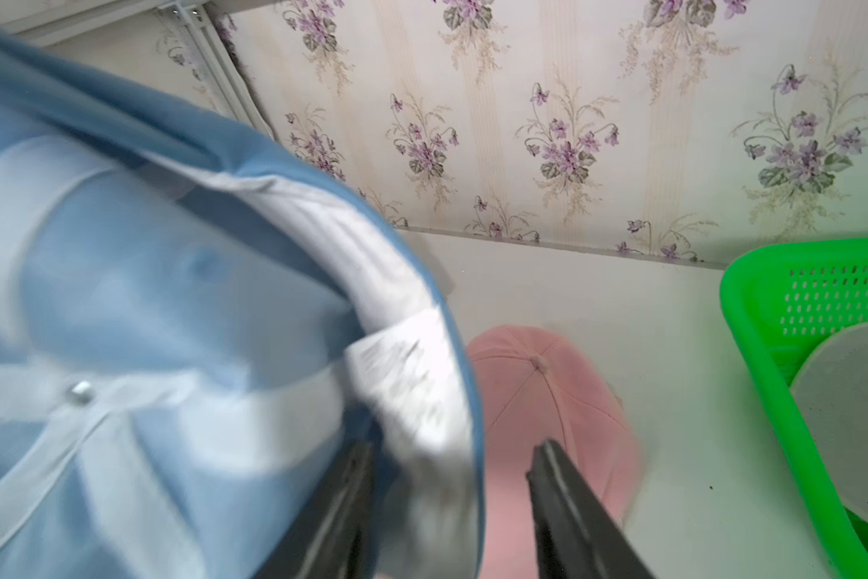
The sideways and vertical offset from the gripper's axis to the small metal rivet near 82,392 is 0.09 m left and 0.01 m up.
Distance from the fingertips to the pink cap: 0.22 m.
